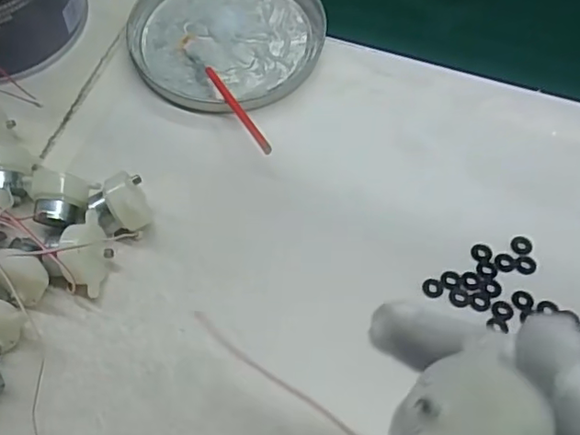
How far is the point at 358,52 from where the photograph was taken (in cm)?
40.1

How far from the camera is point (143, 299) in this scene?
301 mm

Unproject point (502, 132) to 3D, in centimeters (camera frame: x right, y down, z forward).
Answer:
(12.3, -4.9, 36.7)

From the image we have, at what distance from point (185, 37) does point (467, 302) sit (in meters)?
0.248

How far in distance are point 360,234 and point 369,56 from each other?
0.135 metres

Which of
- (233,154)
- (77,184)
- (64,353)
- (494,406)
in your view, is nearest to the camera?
(494,406)

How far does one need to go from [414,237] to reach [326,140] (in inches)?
3.18

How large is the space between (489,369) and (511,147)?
0.783 ft

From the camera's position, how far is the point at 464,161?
35.6 cm

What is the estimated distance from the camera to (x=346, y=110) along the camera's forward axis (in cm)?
37.3

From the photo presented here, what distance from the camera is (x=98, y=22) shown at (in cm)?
40.2

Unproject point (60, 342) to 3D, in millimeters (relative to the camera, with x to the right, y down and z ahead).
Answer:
(-121, 66, 283)

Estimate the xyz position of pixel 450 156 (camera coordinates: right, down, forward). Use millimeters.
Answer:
(91, -34, 356)

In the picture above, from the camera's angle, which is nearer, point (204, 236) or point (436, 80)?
point (204, 236)

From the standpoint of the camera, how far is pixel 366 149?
14.10 inches

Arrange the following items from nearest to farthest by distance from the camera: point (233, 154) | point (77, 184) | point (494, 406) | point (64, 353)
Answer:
point (494, 406)
point (64, 353)
point (77, 184)
point (233, 154)

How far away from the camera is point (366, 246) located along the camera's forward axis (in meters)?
0.328

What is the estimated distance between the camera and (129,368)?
11.07 inches

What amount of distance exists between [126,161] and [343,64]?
15.7 cm

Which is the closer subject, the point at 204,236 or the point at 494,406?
the point at 494,406

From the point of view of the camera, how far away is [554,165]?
14.32 inches

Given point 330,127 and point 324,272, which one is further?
point 330,127

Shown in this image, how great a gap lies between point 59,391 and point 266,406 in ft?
0.342
